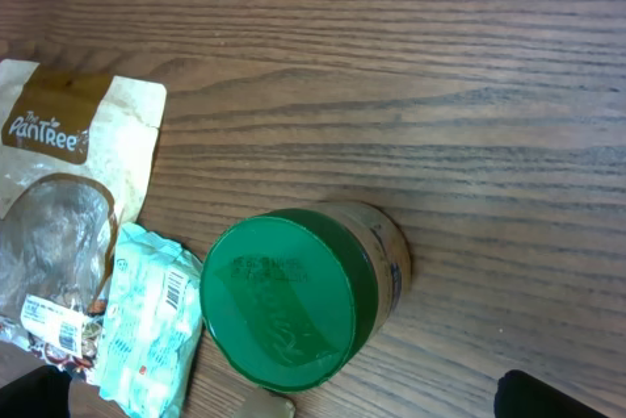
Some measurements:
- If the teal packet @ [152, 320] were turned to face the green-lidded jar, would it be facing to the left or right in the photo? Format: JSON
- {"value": "right"}
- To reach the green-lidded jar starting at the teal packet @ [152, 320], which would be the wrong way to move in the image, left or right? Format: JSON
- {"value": "left"}
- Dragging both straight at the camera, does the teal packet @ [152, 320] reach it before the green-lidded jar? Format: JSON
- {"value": "no"}
